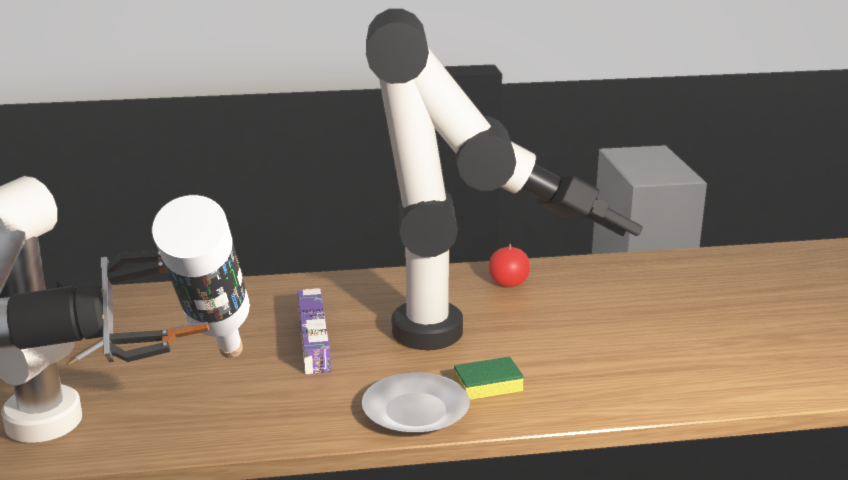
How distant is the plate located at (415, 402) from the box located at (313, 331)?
0.7 feet.
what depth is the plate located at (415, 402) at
4.8 feet.
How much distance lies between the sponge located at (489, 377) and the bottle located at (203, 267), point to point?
1.8 feet.
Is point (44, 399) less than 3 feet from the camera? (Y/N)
N.
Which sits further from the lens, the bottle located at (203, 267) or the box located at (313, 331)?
The box.
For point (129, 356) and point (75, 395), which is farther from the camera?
Point (75, 395).
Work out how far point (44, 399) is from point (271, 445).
1.0 feet.
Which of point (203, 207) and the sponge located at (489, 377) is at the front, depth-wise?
Point (203, 207).
